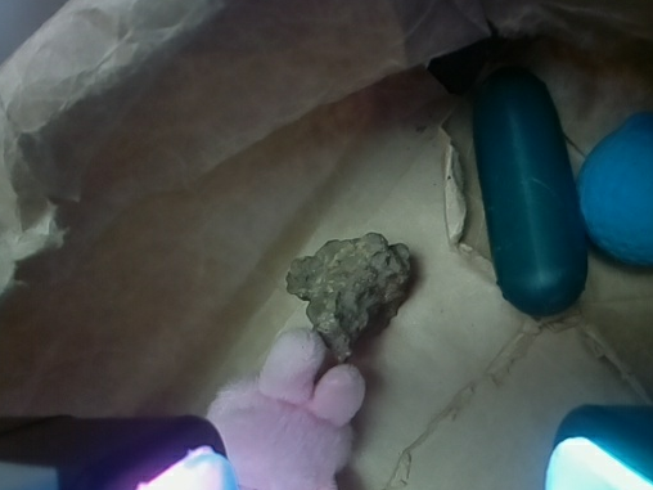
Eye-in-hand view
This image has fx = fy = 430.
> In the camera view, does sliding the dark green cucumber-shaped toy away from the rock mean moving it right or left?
Right
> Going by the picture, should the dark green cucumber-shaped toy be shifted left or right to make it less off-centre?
Left
